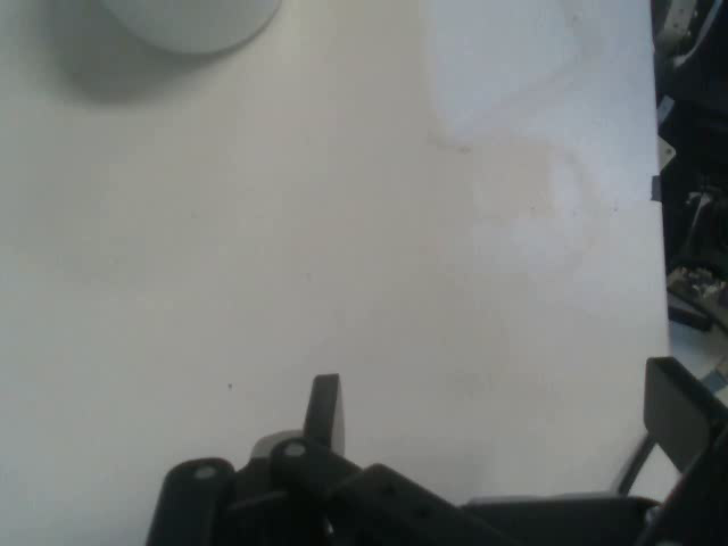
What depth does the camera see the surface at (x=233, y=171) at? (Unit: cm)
36.2 cm
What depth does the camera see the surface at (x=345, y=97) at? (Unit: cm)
36.4 cm
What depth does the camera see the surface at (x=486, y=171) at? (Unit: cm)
35.7 cm
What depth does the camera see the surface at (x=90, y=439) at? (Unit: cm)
35.2 cm
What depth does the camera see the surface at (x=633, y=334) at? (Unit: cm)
34.6 cm
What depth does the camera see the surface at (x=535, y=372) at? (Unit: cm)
34.6 cm
